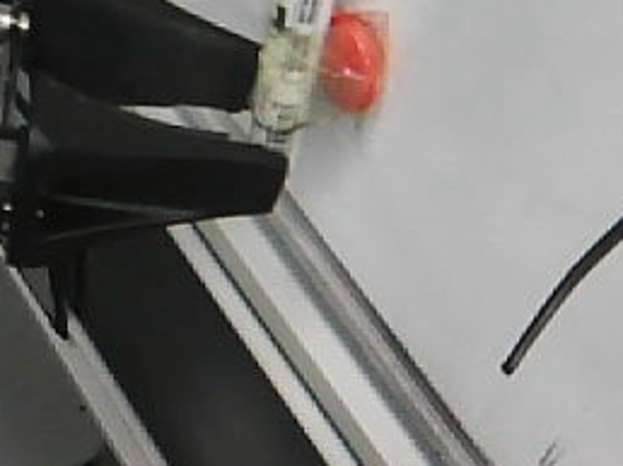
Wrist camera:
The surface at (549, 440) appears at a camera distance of 31.0 centimetres.
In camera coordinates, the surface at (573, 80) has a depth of 24.8 centimetres.
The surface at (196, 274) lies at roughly 53.7 centimetres from the camera.
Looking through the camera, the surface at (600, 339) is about 27.5 centimetres away.
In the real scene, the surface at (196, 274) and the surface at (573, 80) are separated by 31.3 centimetres, point to point.
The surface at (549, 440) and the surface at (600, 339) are 4.7 centimetres apart.
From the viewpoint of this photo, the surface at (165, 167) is 29.4 centimetres away.
